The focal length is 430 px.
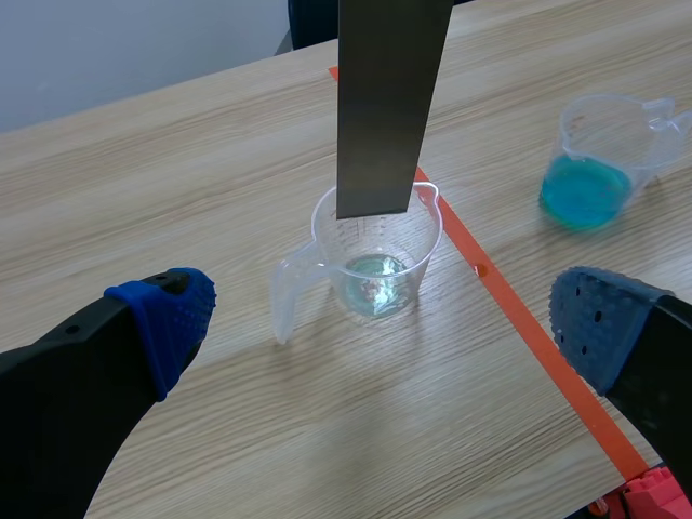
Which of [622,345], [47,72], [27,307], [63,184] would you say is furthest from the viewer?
[47,72]

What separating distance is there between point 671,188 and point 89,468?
0.519 meters

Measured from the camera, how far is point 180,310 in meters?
0.096

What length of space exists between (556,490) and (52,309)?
43.0 cm

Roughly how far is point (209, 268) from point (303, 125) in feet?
0.687

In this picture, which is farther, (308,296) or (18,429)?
(308,296)

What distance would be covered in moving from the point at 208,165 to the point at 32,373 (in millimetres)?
434

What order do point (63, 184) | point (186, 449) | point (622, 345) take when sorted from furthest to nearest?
point (63, 184)
point (186, 449)
point (622, 345)

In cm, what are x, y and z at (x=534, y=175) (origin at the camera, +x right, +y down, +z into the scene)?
(19.2, -9.6, 43.8)

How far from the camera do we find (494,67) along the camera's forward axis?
0.543m

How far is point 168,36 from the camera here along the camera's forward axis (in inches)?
39.94

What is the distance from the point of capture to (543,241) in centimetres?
39.3

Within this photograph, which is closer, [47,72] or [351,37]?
[351,37]

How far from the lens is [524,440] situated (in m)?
0.301

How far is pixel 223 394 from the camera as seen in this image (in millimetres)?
330

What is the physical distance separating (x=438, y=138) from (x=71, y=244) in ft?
1.301

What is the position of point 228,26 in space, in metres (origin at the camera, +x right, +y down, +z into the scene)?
(-0.355, -0.711, 1.238)

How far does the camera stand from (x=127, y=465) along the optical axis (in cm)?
30.5

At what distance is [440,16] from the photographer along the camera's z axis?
139 mm

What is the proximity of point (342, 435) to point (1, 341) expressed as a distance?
30.4cm

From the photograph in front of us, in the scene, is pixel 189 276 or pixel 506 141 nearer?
pixel 189 276

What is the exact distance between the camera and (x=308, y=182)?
1.464 ft

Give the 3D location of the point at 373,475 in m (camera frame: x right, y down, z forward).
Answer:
(0.017, 0.145, 0.295)
